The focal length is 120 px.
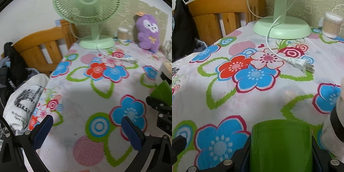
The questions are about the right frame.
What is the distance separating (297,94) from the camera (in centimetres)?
17.3

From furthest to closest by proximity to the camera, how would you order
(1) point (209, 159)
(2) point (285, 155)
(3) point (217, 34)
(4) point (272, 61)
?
(3) point (217, 34) > (4) point (272, 61) > (1) point (209, 159) > (2) point (285, 155)

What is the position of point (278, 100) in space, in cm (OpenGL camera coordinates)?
(2.8, -2.1, -16.8)

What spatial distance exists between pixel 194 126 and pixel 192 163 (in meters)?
0.053

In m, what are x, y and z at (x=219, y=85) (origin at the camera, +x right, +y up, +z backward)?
(-0.066, 0.003, -0.202)

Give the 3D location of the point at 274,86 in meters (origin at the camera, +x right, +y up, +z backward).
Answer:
(0.026, 0.000, -0.188)

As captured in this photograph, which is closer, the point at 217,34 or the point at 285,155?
the point at 285,155

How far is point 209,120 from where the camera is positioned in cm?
15.9

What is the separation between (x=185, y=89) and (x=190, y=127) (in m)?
0.084

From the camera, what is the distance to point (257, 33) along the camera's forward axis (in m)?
0.322

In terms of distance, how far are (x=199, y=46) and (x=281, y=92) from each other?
31.32 inches

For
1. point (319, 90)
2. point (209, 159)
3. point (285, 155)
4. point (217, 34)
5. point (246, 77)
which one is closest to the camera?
point (285, 155)

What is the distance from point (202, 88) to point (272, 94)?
12.3cm

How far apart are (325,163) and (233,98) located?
0.148 meters

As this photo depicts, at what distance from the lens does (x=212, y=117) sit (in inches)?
6.40

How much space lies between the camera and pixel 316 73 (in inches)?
7.92

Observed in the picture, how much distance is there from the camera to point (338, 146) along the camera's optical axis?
9.4 centimetres

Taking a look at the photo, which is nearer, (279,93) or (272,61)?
(279,93)

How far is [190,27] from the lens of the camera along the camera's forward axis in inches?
26.07

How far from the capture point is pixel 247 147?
0.291ft

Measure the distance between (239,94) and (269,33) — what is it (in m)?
0.196

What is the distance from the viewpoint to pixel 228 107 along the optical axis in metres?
0.170

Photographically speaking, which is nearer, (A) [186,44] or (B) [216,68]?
(B) [216,68]
